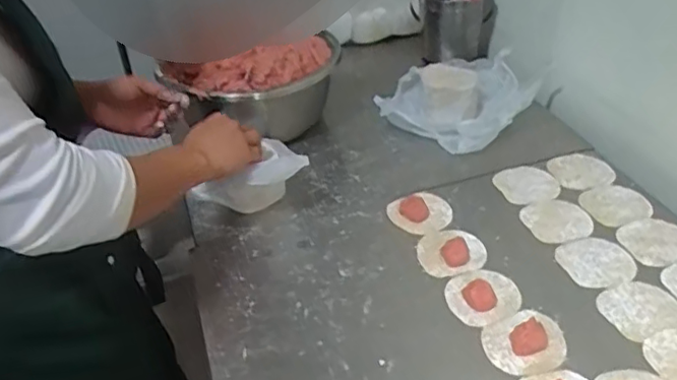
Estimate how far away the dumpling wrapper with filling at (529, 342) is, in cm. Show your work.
Endpoints: (481, 342), (566, 342)
Real size ≈ 8.8 cm
Size in the image = 566 − 481 = 85 px
Focal length ≈ 620 px
Depth = focal length × real size ÷ size in the image = 620 × 8.8 ÷ 85 = 64.2 cm
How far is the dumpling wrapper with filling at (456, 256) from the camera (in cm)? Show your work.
Endpoints: (416, 253), (487, 253)
Real size ≈ 8.7 cm
Size in the image = 487 − 416 = 71 px
Depth = focal length × real size ÷ size in the image = 620 × 8.7 ÷ 71 = 76.0 cm
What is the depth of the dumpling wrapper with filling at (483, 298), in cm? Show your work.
Endpoints: (444, 297), (521, 297)
Real size ≈ 8.8 cm
Size in the image = 521 − 444 = 77 px
Depth = focal length × real size ÷ size in the image = 620 × 8.8 ÷ 77 = 70.9 cm
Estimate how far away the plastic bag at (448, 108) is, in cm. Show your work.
Endpoints: (418, 135), (508, 48)
Real size ≈ 20.2 cm
Size in the image = √((508 − 418)² + (135 − 48)²) = 125 px
Depth = focal length × real size ÷ size in the image = 620 × 20.2 ÷ 125 = 100.2 cm
